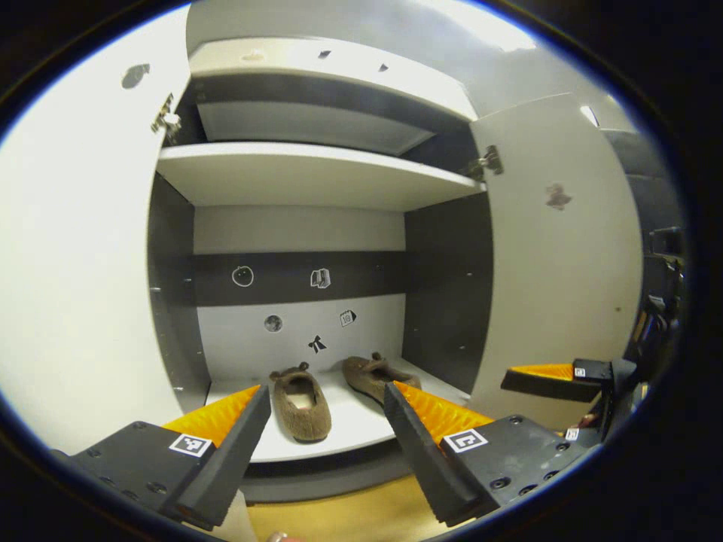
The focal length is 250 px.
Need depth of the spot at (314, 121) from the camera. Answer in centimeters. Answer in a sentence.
The spot at (314, 121) lies at roughly 39.8 centimeters from the camera.
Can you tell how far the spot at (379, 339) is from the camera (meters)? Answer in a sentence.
The spot at (379, 339) appears at a camera distance of 0.588 meters.
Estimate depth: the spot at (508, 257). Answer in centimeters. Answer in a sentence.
The depth of the spot at (508, 257) is 34.1 centimeters.
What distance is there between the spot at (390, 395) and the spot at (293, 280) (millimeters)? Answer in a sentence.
The actual distance between the spot at (390, 395) and the spot at (293, 280) is close to 394 millimeters.
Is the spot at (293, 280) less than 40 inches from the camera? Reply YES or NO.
YES
